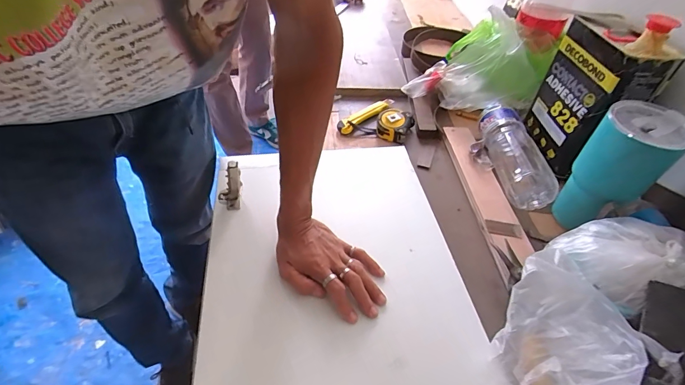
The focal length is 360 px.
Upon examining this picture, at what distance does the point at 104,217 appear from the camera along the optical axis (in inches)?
22.13

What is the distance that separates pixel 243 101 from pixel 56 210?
1.137 metres

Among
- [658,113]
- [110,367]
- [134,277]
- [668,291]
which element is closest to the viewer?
[668,291]

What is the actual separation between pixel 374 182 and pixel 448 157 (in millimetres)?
159

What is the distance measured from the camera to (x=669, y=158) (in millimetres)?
472

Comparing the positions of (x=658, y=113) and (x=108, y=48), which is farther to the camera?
(x=658, y=113)

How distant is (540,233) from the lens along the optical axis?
595 millimetres

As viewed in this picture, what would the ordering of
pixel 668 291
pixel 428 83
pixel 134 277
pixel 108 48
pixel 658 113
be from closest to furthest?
pixel 108 48 → pixel 668 291 → pixel 658 113 → pixel 134 277 → pixel 428 83

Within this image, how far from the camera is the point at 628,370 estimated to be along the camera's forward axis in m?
0.357

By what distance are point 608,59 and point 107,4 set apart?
648 mm

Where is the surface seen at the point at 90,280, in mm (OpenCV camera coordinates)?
(-408, 143, 585)

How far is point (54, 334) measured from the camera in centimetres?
102.9

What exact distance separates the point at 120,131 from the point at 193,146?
0.455 ft

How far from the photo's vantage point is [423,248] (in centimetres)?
54.4

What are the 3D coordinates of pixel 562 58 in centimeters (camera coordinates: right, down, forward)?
(39.6, -24.1, 65.6)

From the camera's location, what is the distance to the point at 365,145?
2.417ft

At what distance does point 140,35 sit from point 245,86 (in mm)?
1337

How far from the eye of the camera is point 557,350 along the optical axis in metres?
0.403

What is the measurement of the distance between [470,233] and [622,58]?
33.1 centimetres

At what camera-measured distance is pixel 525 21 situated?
75.5cm

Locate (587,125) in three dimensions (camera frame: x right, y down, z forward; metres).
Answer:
(0.395, -0.109, 0.592)

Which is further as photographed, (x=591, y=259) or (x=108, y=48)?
(x=591, y=259)

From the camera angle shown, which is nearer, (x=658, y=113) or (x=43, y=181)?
(x=43, y=181)
